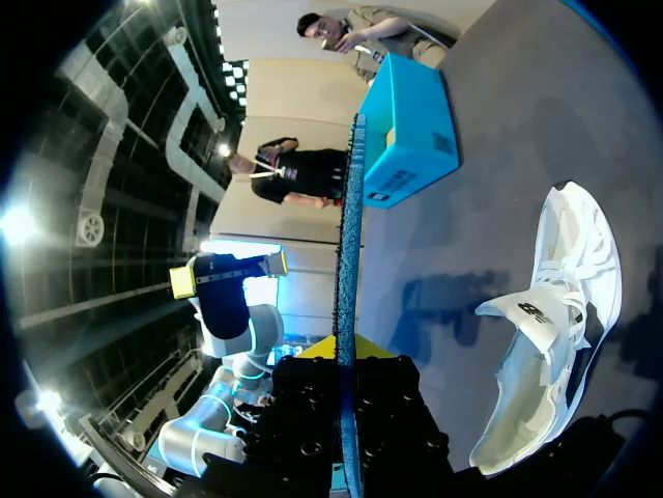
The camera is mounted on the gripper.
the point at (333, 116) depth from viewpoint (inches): 84.0
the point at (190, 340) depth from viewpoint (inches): 157.4
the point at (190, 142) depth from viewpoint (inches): 130.4
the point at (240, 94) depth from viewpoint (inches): 142.2
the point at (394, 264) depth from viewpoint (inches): 24.4
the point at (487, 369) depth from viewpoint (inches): 9.6
